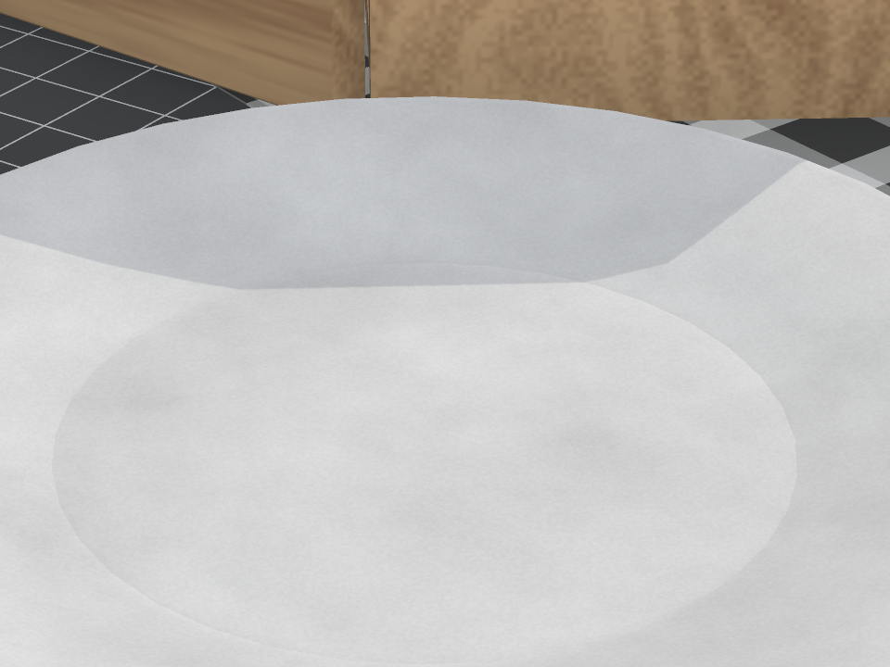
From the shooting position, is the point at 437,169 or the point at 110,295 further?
the point at 437,169

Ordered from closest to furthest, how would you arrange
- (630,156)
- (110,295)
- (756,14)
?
(110,295) < (630,156) < (756,14)

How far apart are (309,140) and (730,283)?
0.369ft

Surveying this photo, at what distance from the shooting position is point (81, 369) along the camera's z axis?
513mm

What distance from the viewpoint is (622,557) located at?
0.454 metres

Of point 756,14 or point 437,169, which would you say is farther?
point 756,14

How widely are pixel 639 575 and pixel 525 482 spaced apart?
0.124 feet

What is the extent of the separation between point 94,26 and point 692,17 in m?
0.170

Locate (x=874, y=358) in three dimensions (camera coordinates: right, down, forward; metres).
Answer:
(0.091, 0.005, 0.507)

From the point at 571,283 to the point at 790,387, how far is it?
6.5 cm

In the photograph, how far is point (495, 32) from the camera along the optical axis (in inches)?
24.45

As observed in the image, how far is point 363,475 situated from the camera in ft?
1.570

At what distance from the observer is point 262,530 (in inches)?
18.17

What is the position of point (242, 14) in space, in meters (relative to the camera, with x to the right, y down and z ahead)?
(-0.054, -0.084, 0.632)

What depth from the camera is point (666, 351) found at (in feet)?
1.713

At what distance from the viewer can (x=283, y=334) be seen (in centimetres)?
52.8

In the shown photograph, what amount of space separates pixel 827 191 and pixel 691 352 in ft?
0.200

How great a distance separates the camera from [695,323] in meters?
0.533

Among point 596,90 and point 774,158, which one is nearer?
point 774,158

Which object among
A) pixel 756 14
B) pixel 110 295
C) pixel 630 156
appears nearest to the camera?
pixel 110 295

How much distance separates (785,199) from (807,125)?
83 millimetres

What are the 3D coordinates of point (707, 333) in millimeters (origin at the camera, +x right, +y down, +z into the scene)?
(58, 0, 529)

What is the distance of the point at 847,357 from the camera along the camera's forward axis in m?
0.510
